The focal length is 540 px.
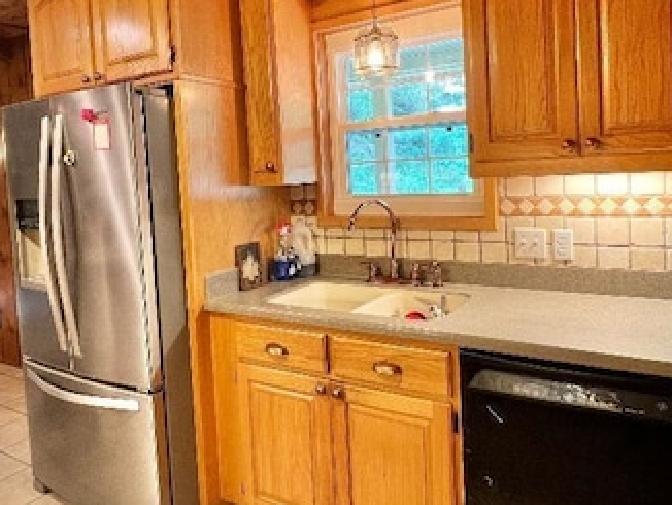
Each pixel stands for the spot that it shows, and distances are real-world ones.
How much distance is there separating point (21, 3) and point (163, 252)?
2.16m

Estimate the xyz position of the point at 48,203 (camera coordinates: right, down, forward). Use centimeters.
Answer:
(-110, -20, 205)

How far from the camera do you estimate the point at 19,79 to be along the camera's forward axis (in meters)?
3.71

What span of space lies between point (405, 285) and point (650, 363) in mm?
1048

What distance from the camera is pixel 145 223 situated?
1.98m

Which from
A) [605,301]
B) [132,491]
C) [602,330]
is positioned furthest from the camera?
[132,491]

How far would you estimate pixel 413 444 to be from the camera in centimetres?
182

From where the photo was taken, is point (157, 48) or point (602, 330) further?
point (157, 48)

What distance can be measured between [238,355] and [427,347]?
823mm

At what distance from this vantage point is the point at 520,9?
1640 millimetres

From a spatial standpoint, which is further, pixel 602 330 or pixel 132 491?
pixel 132 491

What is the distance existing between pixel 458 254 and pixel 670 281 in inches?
28.9

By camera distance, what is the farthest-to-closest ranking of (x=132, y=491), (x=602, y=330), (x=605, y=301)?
(x=132, y=491) → (x=605, y=301) → (x=602, y=330)

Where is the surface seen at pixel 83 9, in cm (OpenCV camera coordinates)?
(-108, -105, 221)

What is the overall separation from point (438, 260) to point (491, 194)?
0.36m

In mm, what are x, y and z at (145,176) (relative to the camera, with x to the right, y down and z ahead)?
(-698, -292, 1956)

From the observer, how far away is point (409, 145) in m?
2.38

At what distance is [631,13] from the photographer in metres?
1.48

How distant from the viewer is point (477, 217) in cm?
216

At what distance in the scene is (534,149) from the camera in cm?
170

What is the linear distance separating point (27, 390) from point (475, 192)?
2153mm

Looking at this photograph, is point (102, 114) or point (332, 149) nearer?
point (102, 114)

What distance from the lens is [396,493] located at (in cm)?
189
